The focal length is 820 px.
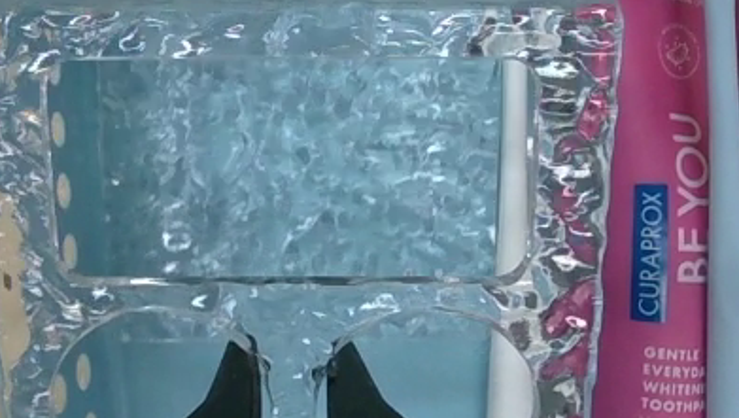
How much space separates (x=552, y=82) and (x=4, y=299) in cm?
9.6

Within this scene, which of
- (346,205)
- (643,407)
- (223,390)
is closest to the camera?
(223,390)

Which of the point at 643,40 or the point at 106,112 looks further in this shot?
the point at 643,40

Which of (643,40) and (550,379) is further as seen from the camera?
(643,40)

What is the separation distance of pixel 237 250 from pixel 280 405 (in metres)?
0.028

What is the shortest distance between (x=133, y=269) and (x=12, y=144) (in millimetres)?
29

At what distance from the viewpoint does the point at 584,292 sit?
0.433 ft

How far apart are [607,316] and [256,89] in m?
0.112

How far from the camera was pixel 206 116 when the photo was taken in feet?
0.428

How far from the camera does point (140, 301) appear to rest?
139 millimetres

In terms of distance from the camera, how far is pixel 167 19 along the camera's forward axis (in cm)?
12.1

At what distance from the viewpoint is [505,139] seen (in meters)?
0.126

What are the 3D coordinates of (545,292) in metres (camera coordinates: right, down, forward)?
(0.027, 0.013, 0.132)

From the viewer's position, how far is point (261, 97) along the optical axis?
0.423 feet

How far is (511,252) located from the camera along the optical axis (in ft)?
0.431

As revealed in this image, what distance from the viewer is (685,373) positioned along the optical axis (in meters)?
0.196

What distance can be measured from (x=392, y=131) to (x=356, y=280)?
0.025 meters

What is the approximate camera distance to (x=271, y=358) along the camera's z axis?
140 mm

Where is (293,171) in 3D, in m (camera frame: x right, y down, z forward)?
(-0.012, -0.006, 0.133)

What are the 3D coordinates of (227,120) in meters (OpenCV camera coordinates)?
(-0.023, -0.014, 0.131)

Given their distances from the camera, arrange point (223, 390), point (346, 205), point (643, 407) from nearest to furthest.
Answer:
point (223, 390) < point (346, 205) < point (643, 407)

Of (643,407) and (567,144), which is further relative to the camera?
(643,407)

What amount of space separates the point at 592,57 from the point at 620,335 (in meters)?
0.097
